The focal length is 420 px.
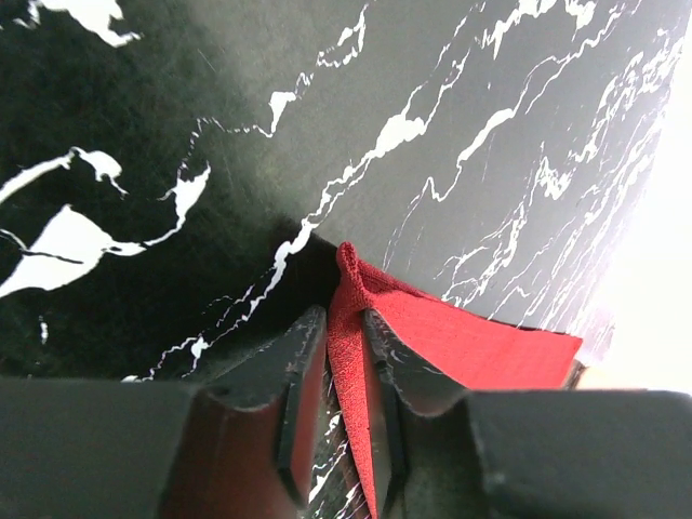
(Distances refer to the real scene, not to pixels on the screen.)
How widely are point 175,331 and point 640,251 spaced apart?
0.690 metres

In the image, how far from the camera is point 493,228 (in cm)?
23.7

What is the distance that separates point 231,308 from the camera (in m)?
0.125

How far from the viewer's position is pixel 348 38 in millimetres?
121

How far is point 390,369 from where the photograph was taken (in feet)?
0.297

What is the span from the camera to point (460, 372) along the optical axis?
271 mm

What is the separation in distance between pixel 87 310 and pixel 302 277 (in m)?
0.064

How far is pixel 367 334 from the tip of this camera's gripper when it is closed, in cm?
2.5

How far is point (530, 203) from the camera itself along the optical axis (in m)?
0.264

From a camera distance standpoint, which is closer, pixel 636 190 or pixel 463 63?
pixel 463 63

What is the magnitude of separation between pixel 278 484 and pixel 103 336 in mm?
62

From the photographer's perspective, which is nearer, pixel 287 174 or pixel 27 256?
pixel 27 256

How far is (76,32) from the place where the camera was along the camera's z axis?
3.04 inches

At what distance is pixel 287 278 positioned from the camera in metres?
0.136

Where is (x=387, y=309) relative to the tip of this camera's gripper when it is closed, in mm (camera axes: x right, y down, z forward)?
(19, 0, 29)

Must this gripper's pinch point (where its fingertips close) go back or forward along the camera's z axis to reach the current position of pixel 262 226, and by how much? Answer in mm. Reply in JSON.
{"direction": "back", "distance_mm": 27}

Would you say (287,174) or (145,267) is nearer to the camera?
(145,267)

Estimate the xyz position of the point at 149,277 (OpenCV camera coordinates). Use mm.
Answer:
(-49, 3, 103)

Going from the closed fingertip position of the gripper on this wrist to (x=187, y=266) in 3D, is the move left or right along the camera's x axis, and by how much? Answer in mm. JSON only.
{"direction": "left", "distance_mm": 40}

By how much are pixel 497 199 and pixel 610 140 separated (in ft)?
0.613

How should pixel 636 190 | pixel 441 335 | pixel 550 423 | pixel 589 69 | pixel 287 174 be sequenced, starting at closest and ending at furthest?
pixel 550 423
pixel 287 174
pixel 441 335
pixel 589 69
pixel 636 190

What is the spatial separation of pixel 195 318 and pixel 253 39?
2.91 inches

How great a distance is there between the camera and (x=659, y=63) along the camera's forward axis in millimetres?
367

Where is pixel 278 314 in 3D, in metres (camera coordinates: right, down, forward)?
(-0.023, 0.017, 0.139)

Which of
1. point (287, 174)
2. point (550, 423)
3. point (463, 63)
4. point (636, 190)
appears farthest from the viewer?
point (636, 190)

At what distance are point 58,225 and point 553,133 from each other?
258 millimetres

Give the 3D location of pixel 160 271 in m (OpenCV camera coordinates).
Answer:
(-0.047, 0.002, 0.105)
